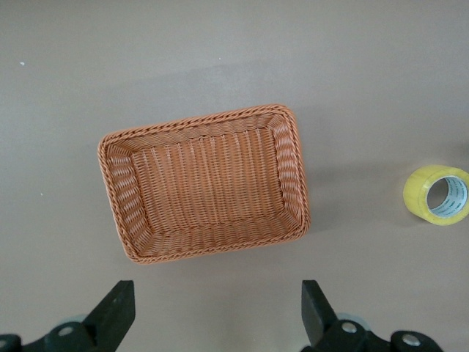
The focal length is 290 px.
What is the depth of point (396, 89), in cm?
52.8
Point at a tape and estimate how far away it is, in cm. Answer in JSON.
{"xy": [437, 193], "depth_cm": 56.4}
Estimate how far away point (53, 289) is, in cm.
58.7
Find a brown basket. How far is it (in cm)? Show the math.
Location: (205, 183)
Opposite edges: (109, 201), (303, 168)
Size in the image = sqrt((303 - 109)^2 + (201 - 168)^2) = 197 px
Actual size: about 34.1 cm
Depth = focal length * actual size / size in the image = 290 * 34.1 / 197 = 50.2 cm
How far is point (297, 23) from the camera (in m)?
0.508
